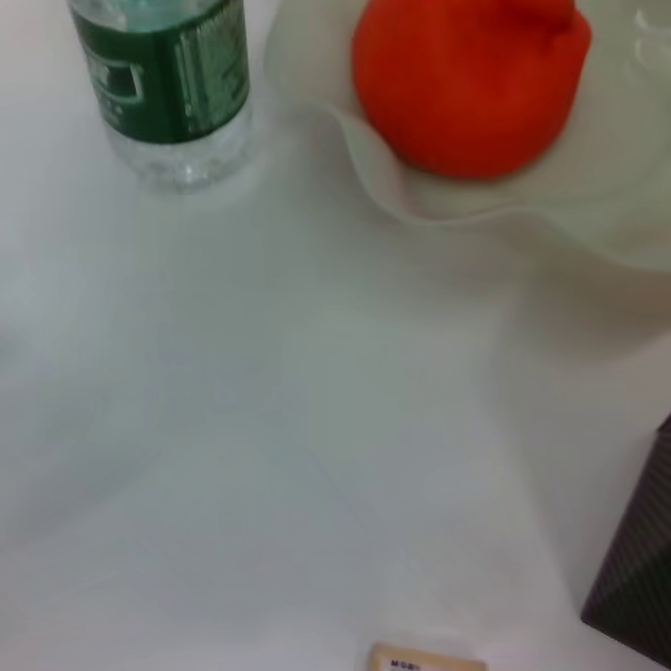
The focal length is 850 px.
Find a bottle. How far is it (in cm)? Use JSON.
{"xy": [166, 51], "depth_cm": 28.1}
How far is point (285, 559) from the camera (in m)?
0.27
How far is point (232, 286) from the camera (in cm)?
32.2
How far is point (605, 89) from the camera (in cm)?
34.7
